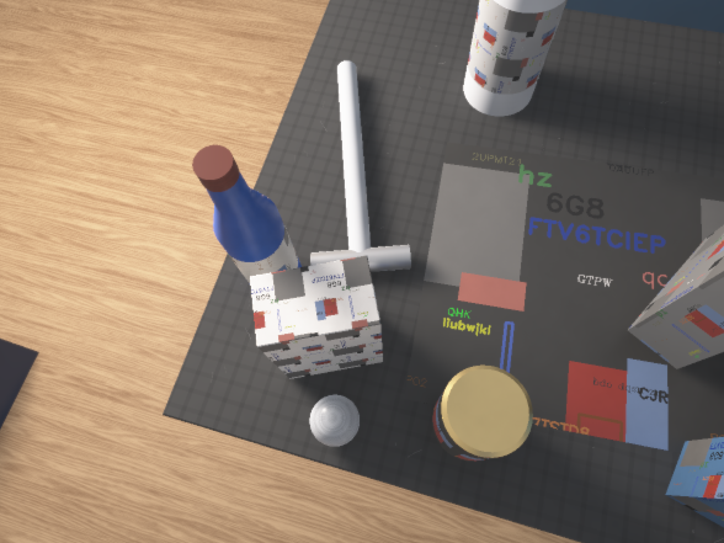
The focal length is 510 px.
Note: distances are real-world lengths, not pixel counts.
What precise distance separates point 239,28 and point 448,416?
1637 mm

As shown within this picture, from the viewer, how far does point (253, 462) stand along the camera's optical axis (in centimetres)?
118.1

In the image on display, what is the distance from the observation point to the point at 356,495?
3.752ft

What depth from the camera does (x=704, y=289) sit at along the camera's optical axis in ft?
1.361

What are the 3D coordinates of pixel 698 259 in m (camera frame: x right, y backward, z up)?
(0.335, -0.512, 0.012)

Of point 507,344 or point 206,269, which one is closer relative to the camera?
point 507,344

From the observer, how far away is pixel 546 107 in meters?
0.654

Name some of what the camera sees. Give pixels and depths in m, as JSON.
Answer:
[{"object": "can", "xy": [482, 414], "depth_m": 0.412}, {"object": "hammer", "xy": [357, 186], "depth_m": 0.596}, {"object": "ball", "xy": [334, 420], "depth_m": 0.476}, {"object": "bottle", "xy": [244, 217], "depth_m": 0.420}]

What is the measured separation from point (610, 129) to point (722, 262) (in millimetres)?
282

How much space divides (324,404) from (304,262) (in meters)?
0.175

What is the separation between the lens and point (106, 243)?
1417 mm

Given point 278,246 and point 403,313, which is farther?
point 403,313

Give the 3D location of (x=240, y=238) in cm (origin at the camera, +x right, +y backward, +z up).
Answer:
(-10.3, -43.5, 2.8)

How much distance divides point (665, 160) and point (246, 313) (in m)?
0.526

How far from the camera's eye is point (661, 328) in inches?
19.44

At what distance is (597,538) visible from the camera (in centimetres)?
47.2

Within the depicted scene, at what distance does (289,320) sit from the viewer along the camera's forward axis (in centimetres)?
41.3

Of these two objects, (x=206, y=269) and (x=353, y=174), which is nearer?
(x=353, y=174)
